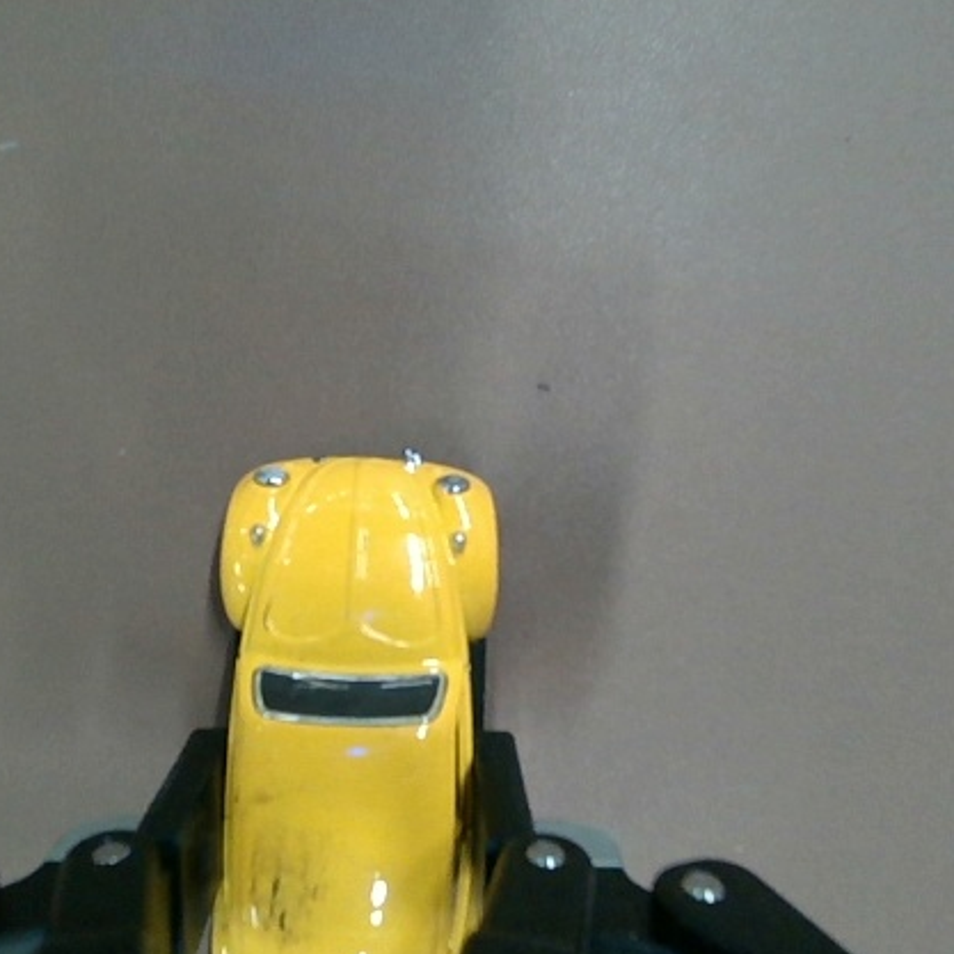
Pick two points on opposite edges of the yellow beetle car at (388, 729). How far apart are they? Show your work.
True span ≈ 3.7 cm
Endpoints: (230, 726), (475, 732)
Span in pixels = √((475 - 230)² + (732 - 726)²) = 245 px
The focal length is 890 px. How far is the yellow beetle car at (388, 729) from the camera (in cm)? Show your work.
Depth = focal length · true span / span in pixels = 890 · 3.7 / 245 = 13.4 cm
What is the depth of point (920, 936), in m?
0.170
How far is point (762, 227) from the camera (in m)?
0.174
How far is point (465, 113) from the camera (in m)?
0.172
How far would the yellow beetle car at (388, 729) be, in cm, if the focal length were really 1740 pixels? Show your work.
Depth = focal length · true span / span in pixels = 1740 · 3.7 / 245 = 26.3 cm
